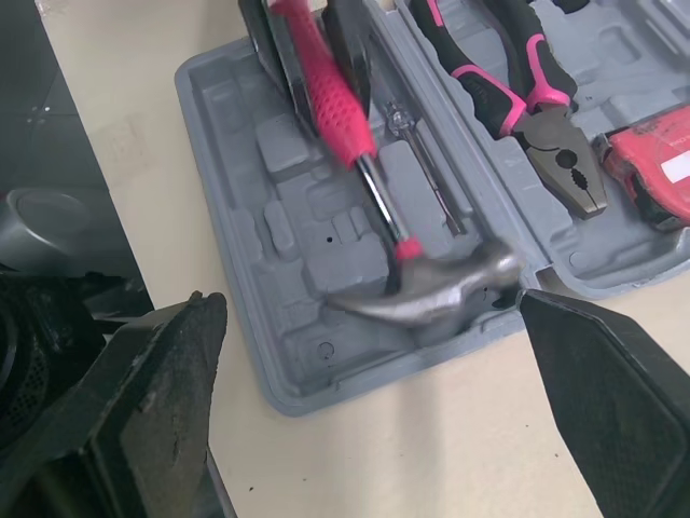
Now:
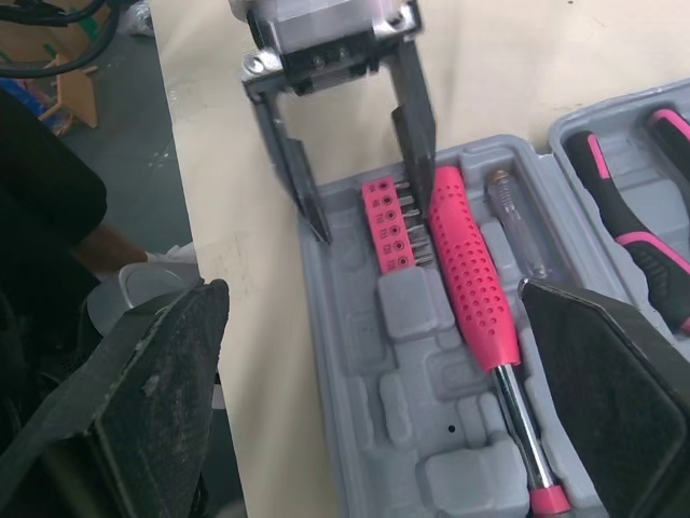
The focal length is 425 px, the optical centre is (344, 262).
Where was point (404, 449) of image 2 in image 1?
[291, 258]
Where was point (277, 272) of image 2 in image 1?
[168, 151]
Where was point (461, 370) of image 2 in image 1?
[334, 194]
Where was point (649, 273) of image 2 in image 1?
[475, 95]
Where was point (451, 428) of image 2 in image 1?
[329, 239]
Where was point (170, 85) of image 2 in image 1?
out of view
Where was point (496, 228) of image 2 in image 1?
hidden
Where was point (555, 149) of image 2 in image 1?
[399, 6]
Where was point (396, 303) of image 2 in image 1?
[273, 145]
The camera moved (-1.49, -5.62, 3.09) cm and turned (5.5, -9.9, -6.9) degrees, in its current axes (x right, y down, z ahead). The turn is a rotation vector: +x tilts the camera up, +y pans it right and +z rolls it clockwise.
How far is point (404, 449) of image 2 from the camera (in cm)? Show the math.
Match in image 1: (291, 258)
Lens distortion: small
With the camera's turn undone = (291, 258) rotated by (-5.5, 9.9, 6.9) degrees = (363, 297)
Shift in y = 297 - 449 = -152 px
Pixels from centre = 297 - 262 = 35 px
Depth = (focal length × move down - pixels from centre × move ahead) / shift = (425 × (-5.62) - 35 × 3.09) / (-152) = (-2388.5 - 108.15) / (-152) = -2496.65 / (-152) = 16.4 cm
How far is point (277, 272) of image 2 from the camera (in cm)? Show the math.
Match in image 1: (168, 151)
Lens distortion: small
With the camera's turn undone = (168, 151) rotated by (-5.5, 9.9, 6.9) degrees = (263, 184)
Shift in y = 184 - 272 = -88 px
Pixels from centre = 184 - 262 = -78 px
Depth = (focal length × move down - pixels from centre × move ahead) / shift = (425 × (-5.62) - (-78) × 3.09) / (-88) = (-2388.5 - (-241.02)) / (-88) = -2147.48 / (-88) = 24.4 cm
